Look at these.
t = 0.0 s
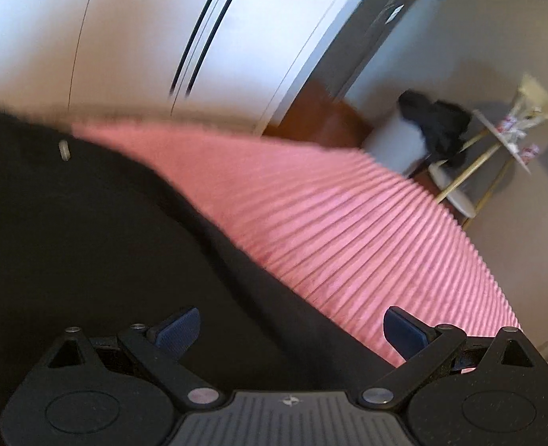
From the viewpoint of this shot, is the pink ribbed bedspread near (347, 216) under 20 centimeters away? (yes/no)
no
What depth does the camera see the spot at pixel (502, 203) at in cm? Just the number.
137.6
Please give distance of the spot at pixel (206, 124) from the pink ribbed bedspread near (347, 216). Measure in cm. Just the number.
90.8
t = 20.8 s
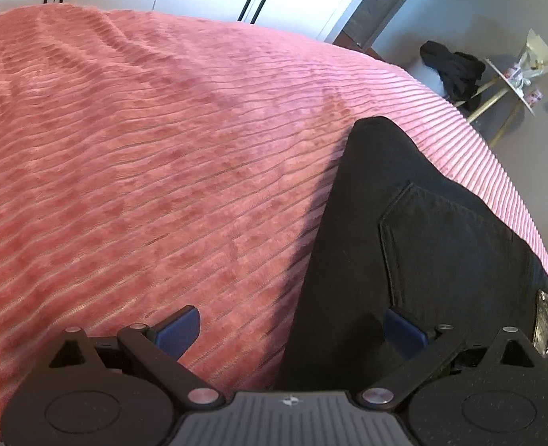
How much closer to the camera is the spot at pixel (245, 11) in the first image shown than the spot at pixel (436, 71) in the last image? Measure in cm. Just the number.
72.7
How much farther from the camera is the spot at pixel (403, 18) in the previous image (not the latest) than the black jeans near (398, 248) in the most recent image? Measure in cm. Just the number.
153.1
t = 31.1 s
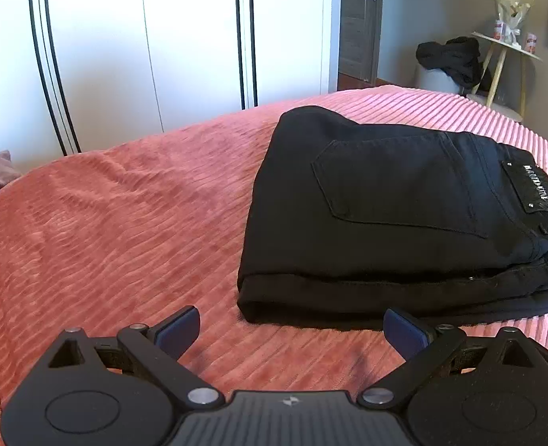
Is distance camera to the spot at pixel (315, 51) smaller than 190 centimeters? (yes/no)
yes
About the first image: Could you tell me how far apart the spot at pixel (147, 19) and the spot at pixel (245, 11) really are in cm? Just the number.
31.0
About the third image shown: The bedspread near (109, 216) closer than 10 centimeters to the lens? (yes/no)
no
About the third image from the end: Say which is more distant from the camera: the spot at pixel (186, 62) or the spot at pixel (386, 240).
spot at pixel (186, 62)
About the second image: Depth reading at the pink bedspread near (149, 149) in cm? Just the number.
18.9
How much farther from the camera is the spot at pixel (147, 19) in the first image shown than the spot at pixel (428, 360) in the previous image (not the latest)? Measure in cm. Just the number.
58.6
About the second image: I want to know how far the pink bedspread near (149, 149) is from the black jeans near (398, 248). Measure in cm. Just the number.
18.4
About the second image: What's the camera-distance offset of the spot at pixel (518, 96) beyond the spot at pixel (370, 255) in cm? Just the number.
93.6
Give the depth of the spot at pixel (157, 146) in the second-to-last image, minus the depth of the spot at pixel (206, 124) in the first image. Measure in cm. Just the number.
-90.5
